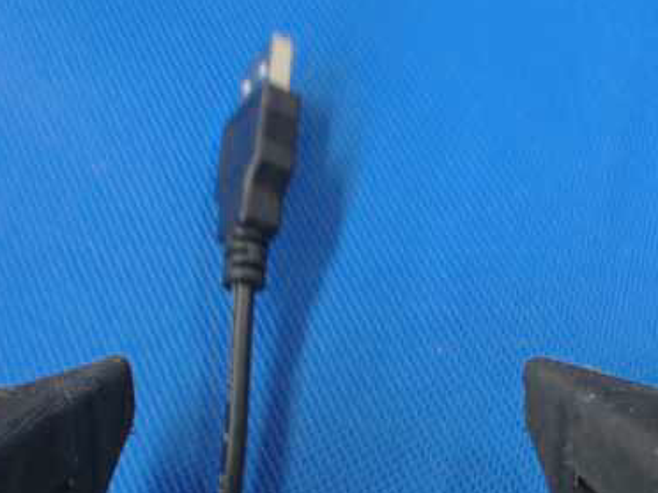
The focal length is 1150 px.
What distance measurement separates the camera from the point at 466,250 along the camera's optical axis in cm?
19.2

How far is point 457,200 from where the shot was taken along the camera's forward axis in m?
0.197

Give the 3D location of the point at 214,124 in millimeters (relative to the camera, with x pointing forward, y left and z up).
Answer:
(202, 20, 21)

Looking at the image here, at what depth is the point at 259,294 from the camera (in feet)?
0.609

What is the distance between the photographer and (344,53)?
21.2 centimetres

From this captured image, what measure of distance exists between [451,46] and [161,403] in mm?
86

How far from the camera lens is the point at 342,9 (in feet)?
0.712

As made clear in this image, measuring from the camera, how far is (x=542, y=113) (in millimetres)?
206

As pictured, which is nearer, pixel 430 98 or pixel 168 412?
pixel 168 412

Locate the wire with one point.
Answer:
(237, 412)

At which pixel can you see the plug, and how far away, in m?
(260,145), 0.174 m

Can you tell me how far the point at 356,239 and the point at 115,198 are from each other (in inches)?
1.61

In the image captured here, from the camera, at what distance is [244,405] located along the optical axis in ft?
0.547

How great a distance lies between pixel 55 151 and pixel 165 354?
1.72 inches

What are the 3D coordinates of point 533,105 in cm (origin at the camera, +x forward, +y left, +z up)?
(20.7, -3.7, 2.5)

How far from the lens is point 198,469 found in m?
0.170

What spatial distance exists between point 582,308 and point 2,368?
94mm
